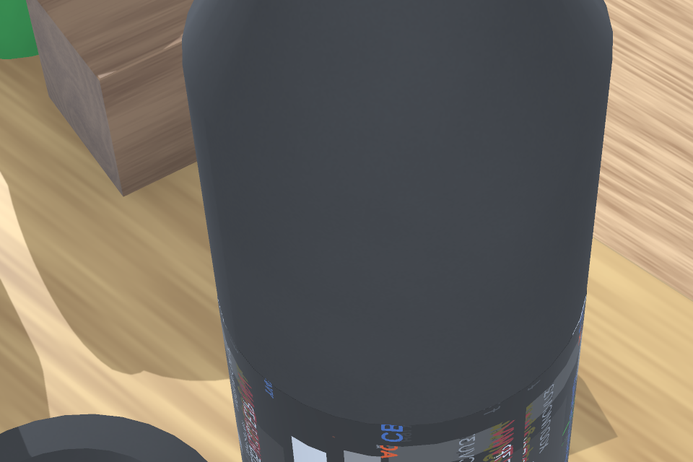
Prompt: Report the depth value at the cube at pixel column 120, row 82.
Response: about 605 millimetres

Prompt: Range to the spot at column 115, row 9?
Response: about 620 millimetres

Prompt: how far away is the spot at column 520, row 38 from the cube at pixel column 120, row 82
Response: about 295 millimetres

